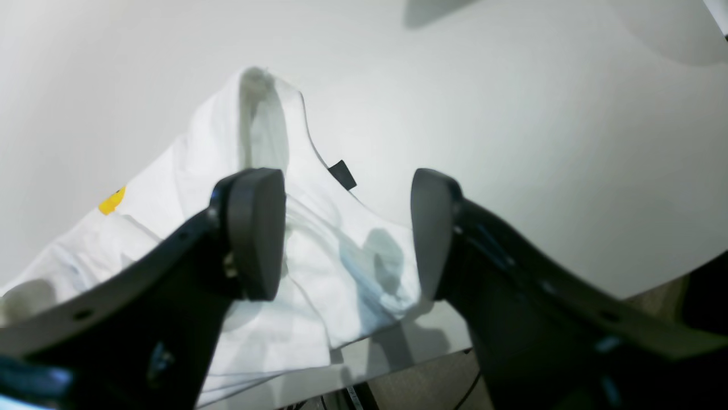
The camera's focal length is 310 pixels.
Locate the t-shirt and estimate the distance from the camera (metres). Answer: (187,171), 0.231 m
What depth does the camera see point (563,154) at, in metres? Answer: 0.184
